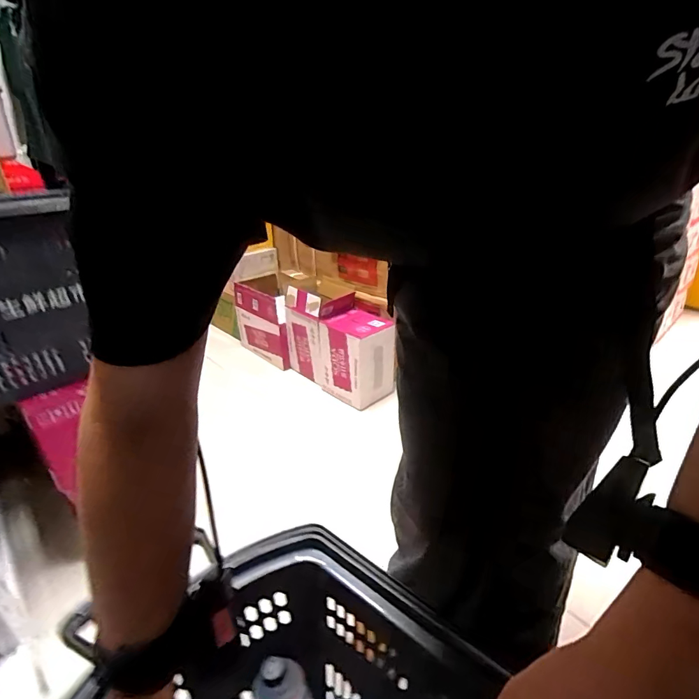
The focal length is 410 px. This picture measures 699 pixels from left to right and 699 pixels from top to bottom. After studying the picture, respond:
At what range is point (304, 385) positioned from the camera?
5.726 feet

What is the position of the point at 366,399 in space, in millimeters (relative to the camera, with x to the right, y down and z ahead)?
(60, 176, 1437)

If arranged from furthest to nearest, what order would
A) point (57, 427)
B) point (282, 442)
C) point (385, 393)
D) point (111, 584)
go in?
point (282, 442)
point (385, 393)
point (57, 427)
point (111, 584)

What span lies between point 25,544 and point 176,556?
110.2 centimetres

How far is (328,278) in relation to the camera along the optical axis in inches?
64.92

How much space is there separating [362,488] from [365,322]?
69.7 cm

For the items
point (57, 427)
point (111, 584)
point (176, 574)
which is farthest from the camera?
point (57, 427)

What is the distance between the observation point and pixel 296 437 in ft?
5.571

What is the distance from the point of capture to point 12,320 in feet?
2.505

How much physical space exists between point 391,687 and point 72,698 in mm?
372

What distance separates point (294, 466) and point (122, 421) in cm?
147.8

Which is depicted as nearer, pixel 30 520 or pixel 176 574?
pixel 176 574

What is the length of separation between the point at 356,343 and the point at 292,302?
35.5cm

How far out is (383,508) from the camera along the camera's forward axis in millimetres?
1617

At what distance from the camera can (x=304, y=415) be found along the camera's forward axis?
1.725 meters

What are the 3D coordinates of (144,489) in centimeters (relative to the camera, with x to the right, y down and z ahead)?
(-13.6, 9.2, 27.4)

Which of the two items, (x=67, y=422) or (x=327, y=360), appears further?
(x=327, y=360)

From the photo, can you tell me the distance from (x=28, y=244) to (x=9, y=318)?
14.7 cm

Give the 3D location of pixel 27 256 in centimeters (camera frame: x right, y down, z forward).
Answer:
(-60.3, -17.4, 78.2)

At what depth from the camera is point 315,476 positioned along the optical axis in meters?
1.668

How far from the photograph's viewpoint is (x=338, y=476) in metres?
1.670

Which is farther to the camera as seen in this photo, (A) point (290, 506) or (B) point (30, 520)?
(A) point (290, 506)

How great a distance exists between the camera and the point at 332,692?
1.953 ft
